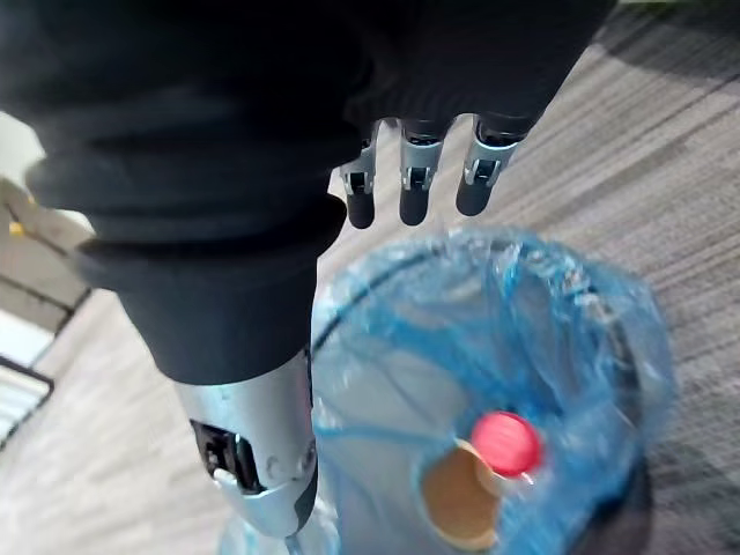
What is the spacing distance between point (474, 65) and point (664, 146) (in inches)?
26.18

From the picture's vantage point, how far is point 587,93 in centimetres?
69.9

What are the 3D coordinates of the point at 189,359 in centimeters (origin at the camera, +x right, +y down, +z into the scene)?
(-3.8, 1.5, 7.6)

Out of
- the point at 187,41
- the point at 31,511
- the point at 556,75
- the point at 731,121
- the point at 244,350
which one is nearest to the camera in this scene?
the point at 187,41

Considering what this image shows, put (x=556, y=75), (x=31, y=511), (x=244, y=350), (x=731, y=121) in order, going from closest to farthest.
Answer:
(x=556, y=75)
(x=244, y=350)
(x=731, y=121)
(x=31, y=511)

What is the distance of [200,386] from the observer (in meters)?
0.11

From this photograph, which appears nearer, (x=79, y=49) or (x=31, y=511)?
(x=79, y=49)

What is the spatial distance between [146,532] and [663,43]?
147.8 cm

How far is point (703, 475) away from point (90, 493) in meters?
1.42

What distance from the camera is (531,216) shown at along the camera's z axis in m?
0.61

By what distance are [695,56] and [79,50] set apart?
87.0cm

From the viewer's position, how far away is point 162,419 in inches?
40.58

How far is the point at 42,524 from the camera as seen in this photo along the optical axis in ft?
3.71

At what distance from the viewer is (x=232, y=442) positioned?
125mm

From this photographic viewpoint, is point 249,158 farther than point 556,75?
No

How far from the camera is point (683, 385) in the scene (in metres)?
0.35

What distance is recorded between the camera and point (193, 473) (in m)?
0.81

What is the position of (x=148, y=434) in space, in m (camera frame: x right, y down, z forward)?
(-0.639, 0.431, 1.033)

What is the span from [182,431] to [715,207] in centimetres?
116.2

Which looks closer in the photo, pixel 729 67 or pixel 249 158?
pixel 249 158

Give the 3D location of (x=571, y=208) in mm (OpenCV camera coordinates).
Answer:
(340, -132, 566)

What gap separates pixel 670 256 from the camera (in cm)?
43.6

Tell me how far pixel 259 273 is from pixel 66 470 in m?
1.76
